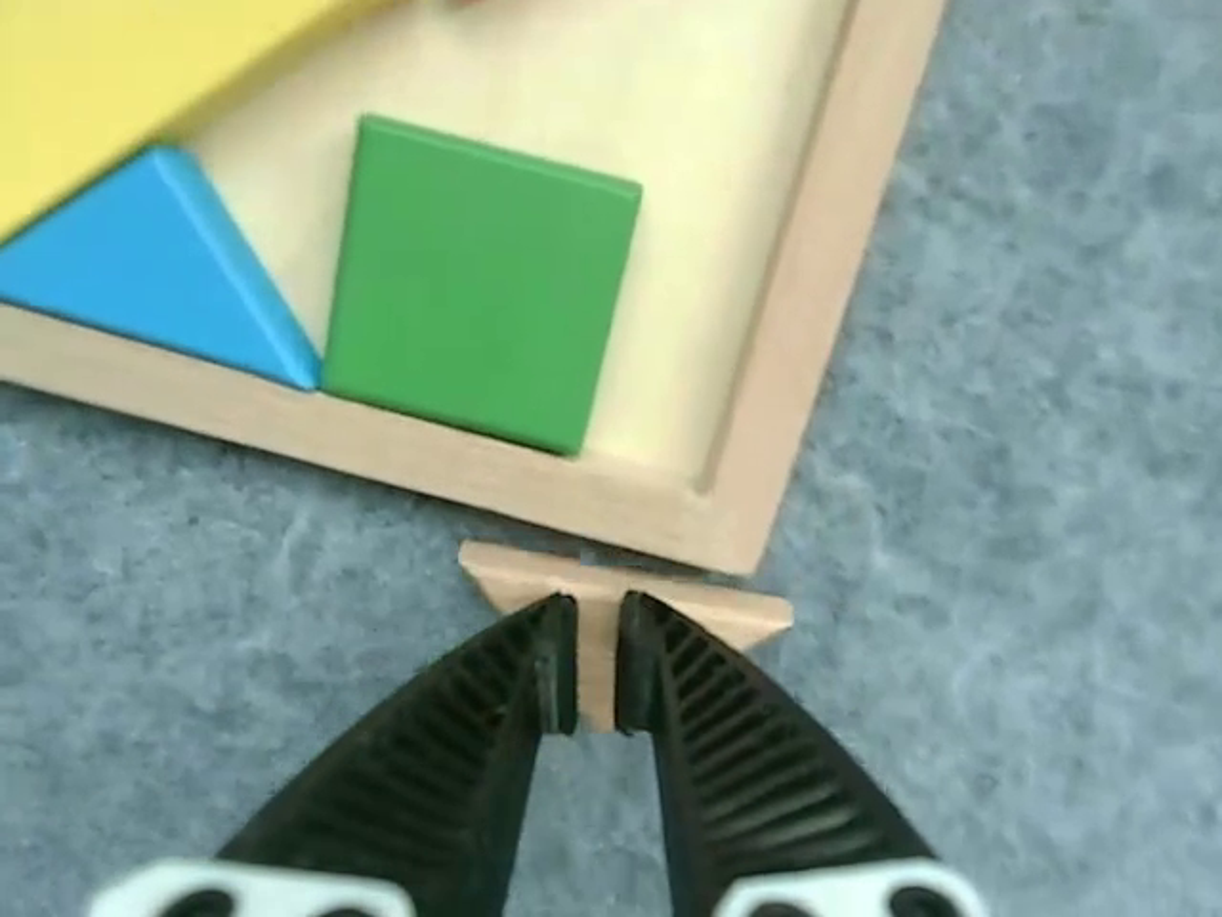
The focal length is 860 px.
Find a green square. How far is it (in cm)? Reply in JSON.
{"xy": [482, 285], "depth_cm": 10.7}
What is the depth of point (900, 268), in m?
0.11
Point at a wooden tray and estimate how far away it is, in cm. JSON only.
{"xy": [825, 316], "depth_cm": 10.7}
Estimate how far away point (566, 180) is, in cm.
10.3
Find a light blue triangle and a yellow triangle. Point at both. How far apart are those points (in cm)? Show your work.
Light blue triangle: pixel (159, 258), depth ≈ 10.8 cm
Yellow triangle: pixel (134, 65), depth ≈ 10.1 cm
Difference in the image plane ≈ 2.1 cm
Depth difference = 10.8 - 10.1 = 0.7 cm
Distance = √(difference in the image plane² + depth difference²) = √(2.1² + 0.7²) = 2.2 cm
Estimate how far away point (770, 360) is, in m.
0.11
